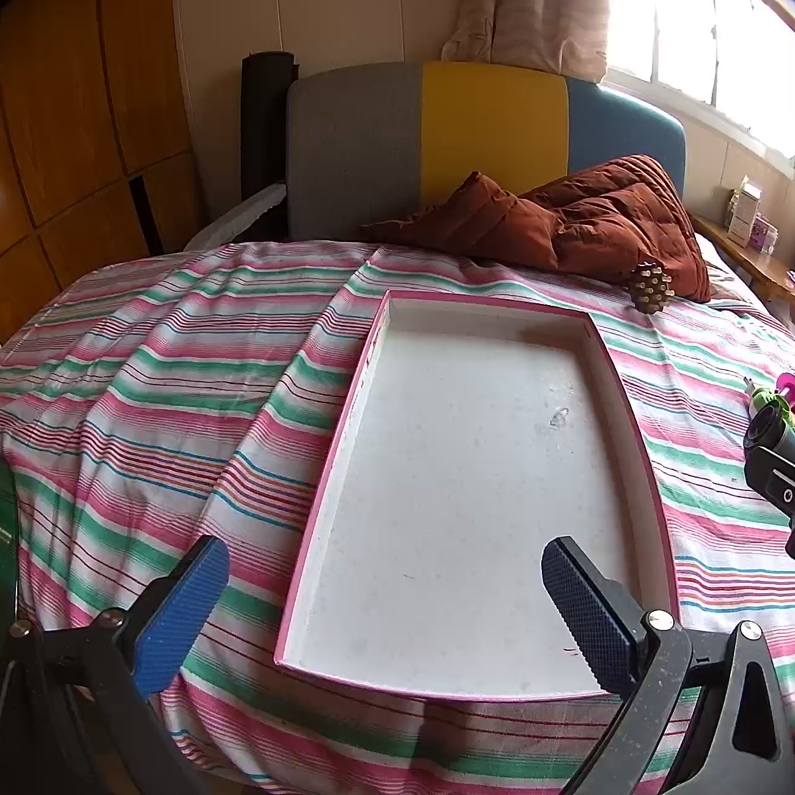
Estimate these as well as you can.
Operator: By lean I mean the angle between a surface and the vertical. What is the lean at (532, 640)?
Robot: 89 degrees
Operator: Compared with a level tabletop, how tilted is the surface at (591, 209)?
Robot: 23 degrees
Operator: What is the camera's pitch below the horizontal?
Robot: 44 degrees
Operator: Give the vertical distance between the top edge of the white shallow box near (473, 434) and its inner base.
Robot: 0.9 inches
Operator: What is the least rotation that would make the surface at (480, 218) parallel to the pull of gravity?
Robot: 10 degrees
